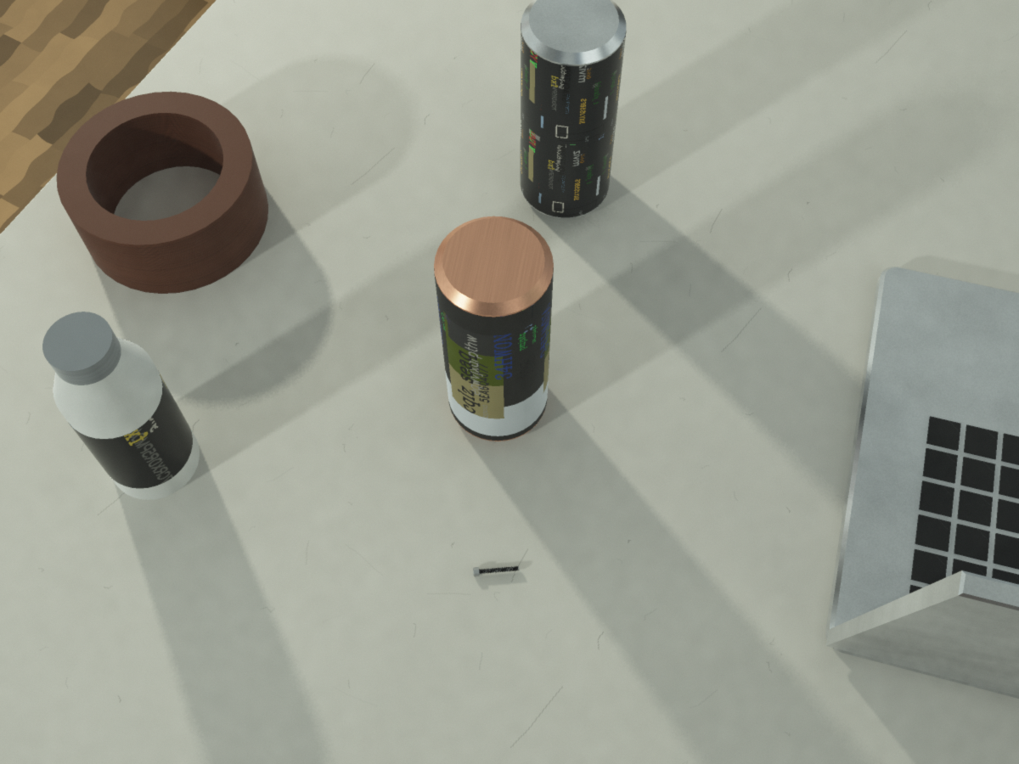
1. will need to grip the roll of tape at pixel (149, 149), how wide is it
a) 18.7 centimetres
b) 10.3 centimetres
b) 10.3 centimetres
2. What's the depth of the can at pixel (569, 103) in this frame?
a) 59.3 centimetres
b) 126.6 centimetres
a) 59.3 centimetres
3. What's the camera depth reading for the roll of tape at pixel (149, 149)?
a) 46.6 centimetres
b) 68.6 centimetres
b) 68.6 centimetres
